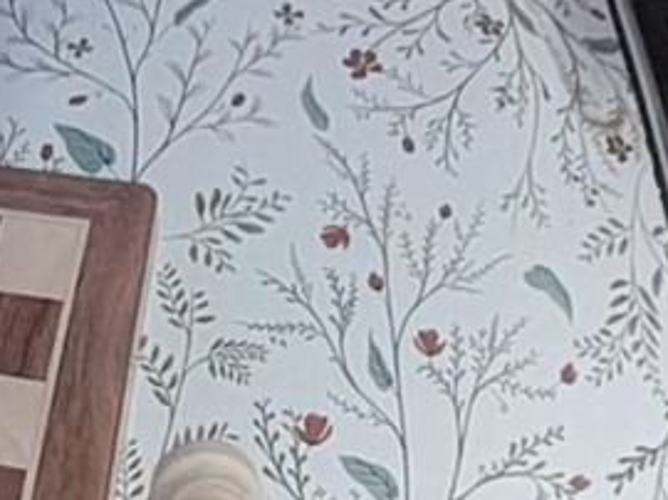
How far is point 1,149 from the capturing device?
33.5 cm

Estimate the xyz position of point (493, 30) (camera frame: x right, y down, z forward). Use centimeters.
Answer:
(8.3, -11.0, 41.7)

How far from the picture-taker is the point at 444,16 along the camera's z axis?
41.7cm

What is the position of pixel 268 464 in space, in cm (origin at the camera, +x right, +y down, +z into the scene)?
(-2.1, 7.4, 28.4)

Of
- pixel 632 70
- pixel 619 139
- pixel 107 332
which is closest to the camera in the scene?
pixel 107 332

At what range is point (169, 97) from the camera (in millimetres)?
363

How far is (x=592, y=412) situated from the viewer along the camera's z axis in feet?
1.026

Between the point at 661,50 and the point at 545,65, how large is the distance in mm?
70

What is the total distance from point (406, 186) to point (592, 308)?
0.093m

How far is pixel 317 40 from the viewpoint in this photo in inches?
15.52

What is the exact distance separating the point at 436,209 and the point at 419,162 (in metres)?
0.025

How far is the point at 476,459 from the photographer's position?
297 mm

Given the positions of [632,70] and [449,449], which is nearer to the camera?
[449,449]

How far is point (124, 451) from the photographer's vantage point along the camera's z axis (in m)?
0.278

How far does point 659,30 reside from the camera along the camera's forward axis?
424 millimetres

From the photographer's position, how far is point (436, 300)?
32.9 centimetres

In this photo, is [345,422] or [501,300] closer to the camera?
[345,422]

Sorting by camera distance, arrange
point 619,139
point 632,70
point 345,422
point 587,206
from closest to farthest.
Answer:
1. point 345,422
2. point 587,206
3. point 619,139
4. point 632,70

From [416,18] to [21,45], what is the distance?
19.6 centimetres

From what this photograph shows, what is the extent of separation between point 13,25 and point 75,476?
230mm

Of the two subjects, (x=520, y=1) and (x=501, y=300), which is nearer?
(x=501, y=300)

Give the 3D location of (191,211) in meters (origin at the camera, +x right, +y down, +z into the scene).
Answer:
(-0.057, -0.015, 0.334)

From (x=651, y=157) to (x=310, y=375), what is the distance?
20.1cm
